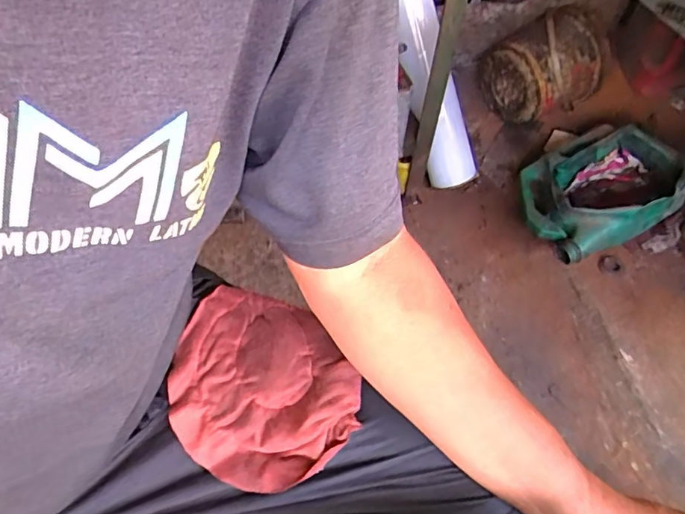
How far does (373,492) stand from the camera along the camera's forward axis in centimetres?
36.1

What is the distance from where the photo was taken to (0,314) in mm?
225

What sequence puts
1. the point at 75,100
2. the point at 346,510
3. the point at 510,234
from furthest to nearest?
the point at 510,234 → the point at 346,510 → the point at 75,100

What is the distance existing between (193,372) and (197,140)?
0.684 ft

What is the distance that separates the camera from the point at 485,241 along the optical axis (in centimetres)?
105.6

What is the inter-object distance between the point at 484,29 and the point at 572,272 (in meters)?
0.58

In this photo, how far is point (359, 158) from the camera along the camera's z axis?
30.5cm

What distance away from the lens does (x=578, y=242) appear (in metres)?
0.88

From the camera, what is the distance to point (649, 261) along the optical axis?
3.218 feet

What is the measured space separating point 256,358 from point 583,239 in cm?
68.4

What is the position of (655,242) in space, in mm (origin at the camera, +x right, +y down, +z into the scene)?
(601, -29, 988)

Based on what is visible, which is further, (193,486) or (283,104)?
(193,486)

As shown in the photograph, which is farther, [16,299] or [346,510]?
[346,510]

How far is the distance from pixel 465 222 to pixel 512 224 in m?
0.09

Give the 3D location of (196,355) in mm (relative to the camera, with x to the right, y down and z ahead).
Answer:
(-111, 75, 399)

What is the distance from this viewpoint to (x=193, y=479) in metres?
0.38

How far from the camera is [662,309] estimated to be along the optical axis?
91.4 cm

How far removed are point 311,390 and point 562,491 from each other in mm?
174

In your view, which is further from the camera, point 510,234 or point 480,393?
point 510,234

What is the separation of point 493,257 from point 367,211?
0.77m

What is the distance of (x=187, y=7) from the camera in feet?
0.70

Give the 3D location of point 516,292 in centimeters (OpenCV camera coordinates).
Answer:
(33.5, 6.8, 99.5)

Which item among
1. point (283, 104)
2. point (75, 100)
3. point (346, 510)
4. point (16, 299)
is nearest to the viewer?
point (75, 100)
